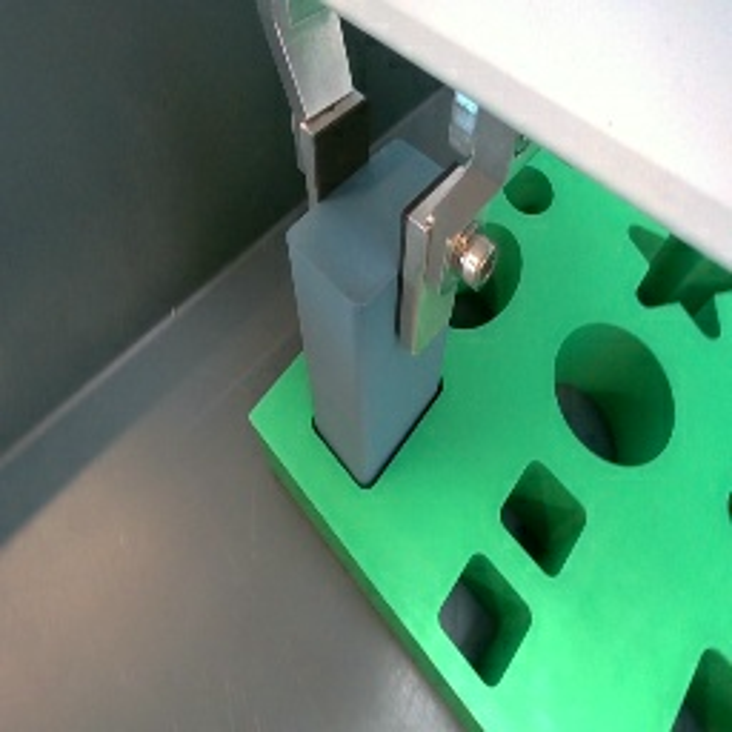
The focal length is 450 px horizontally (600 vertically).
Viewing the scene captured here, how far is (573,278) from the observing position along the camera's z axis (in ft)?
0.729

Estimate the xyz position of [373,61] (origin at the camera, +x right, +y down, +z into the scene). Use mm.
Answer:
(10, -147, 285)

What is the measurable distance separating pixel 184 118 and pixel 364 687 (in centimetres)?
22.7

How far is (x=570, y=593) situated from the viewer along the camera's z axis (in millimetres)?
172

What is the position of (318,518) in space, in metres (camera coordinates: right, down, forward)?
(-0.017, 0.051, 0.197)

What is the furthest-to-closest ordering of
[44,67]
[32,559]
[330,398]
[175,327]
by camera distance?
[175,327] > [32,559] > [44,67] > [330,398]

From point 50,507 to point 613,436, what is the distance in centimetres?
30.0

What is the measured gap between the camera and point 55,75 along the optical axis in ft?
0.610

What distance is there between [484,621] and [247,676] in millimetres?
112

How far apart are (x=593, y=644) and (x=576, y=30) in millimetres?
164

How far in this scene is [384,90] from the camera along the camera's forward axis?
30.3 centimetres

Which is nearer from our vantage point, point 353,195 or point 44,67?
point 353,195

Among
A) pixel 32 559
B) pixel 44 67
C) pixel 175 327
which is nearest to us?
pixel 44 67

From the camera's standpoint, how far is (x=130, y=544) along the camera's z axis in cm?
22.3

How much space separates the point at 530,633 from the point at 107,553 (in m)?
0.198

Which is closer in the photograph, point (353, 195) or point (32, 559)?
point (353, 195)

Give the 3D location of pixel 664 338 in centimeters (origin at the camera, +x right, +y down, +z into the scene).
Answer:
(14.6, -1.0, 21.0)

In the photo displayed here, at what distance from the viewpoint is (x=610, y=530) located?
18.2 centimetres

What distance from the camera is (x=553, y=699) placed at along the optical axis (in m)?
0.159

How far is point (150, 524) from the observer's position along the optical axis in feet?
0.742

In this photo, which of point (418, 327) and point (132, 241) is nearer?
point (418, 327)

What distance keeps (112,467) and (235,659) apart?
0.101m

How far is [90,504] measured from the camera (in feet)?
0.751
